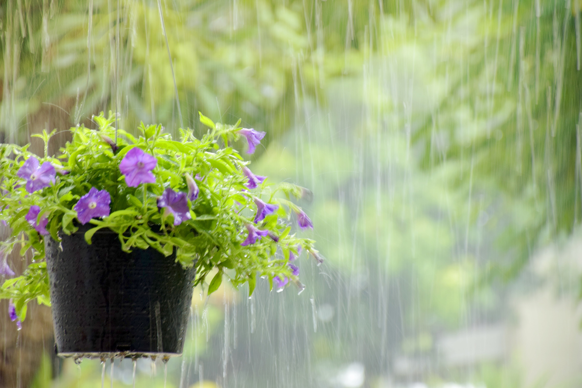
Q1. Point (68, 224) — depth?
A1. 1079 mm

Q2. The black plastic pot @ (116, 298) is less than 2000 mm from camera, true?
A2. Yes

Q3. Tell me the distance from the viewpoint to the purple petunia flower @ (138, 167).
A3. 1051 mm

Q4. What is the true 3D distance from the black plastic pot @ (116, 298) to the purple petunia flower @ (138, 167)?
A4. 190 mm

